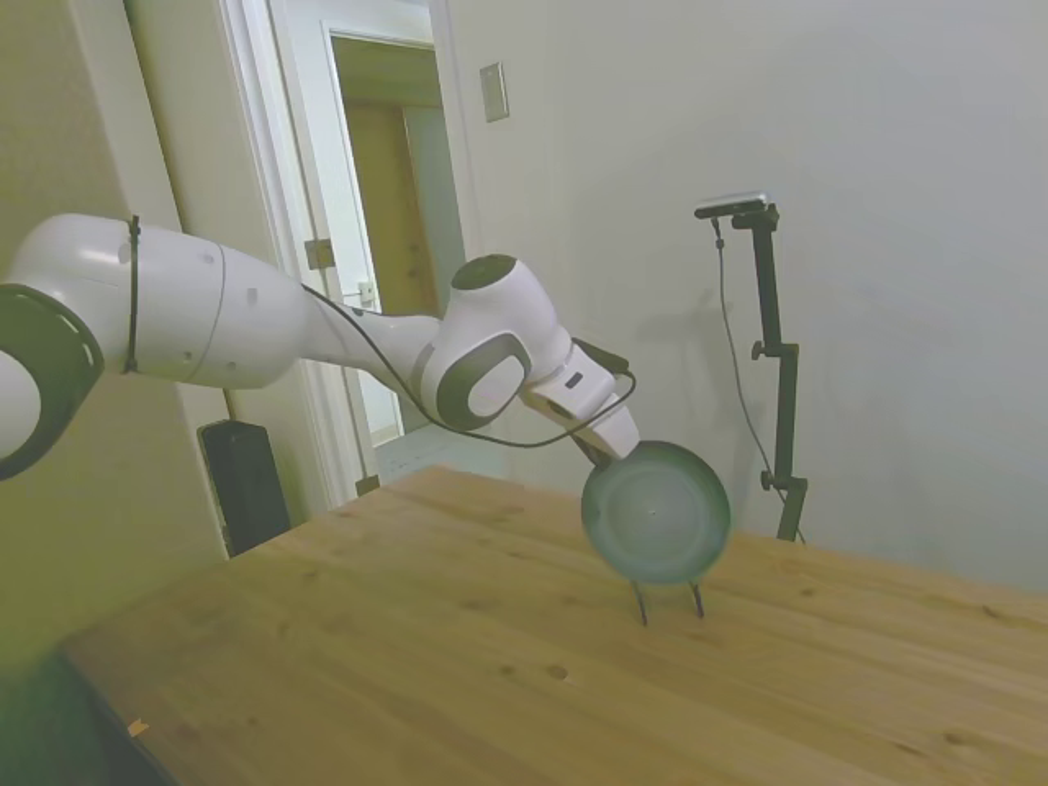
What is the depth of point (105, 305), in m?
0.409
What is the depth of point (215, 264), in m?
0.456
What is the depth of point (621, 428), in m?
0.702
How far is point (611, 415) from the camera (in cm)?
69.3
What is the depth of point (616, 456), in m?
0.712
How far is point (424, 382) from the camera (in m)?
0.629
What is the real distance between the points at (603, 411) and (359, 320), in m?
0.273
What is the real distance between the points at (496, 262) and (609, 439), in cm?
22.5
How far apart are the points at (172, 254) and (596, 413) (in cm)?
42.4
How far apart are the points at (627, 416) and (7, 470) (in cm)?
53.1
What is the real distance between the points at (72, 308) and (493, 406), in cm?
35.2
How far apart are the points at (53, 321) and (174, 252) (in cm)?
9.3
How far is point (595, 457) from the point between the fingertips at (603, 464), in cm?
4.2
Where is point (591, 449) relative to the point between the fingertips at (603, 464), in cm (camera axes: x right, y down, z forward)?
-2.1, -2.4, -5.2
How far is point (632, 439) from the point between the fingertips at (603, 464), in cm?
15.1
